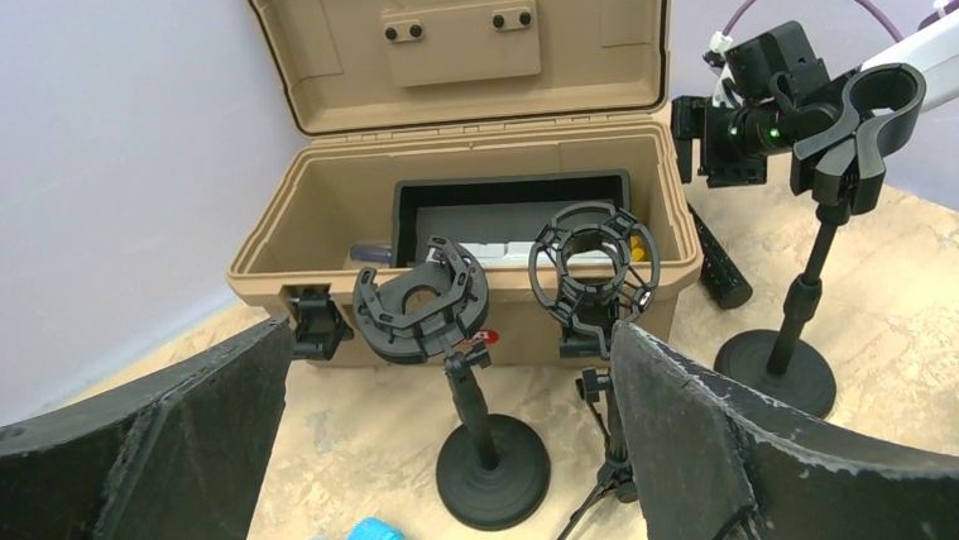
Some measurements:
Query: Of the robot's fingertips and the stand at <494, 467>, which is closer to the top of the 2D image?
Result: the robot's fingertips
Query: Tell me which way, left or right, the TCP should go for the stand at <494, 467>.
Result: right
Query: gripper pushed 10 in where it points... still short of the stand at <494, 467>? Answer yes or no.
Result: no
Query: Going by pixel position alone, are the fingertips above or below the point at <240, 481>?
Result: above
